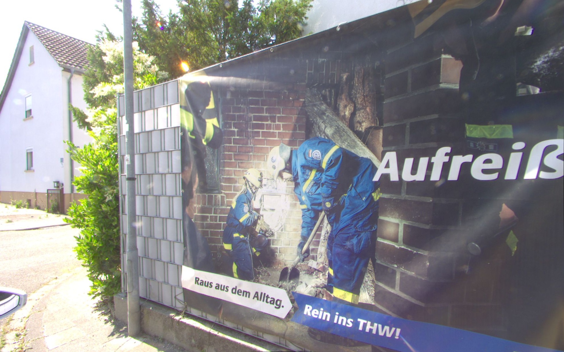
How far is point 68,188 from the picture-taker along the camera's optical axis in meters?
13.3

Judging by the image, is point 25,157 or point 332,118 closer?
point 332,118

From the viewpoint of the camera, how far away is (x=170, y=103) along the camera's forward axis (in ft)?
8.67

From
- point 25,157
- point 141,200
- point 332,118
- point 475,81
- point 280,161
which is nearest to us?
point 475,81

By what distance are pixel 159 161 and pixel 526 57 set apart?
2.71 meters

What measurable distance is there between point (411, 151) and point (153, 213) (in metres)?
2.35

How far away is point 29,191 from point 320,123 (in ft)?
65.3

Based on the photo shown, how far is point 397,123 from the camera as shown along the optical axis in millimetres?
1484

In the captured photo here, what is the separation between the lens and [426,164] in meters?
1.43

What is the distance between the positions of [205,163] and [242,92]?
66 centimetres

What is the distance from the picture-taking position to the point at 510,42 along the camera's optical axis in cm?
127

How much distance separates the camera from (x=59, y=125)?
13.5 metres

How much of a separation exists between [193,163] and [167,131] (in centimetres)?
46

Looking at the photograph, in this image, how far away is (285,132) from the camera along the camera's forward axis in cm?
199

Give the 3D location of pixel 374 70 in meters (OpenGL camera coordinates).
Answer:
(0.48, 0.56, -1.50)

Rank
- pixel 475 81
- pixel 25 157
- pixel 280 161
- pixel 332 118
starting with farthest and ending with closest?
pixel 25 157 > pixel 280 161 > pixel 332 118 > pixel 475 81

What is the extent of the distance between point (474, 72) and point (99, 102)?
17.7 ft

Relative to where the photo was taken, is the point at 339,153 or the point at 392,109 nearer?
the point at 392,109

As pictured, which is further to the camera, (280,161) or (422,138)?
(280,161)

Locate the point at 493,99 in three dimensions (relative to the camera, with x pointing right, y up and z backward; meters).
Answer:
(0.94, 0.35, -1.29)

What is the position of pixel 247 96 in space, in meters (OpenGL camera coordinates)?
(-0.26, 0.61, -2.12)

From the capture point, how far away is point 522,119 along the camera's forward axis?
4.18 feet

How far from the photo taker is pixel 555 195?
3.97 ft
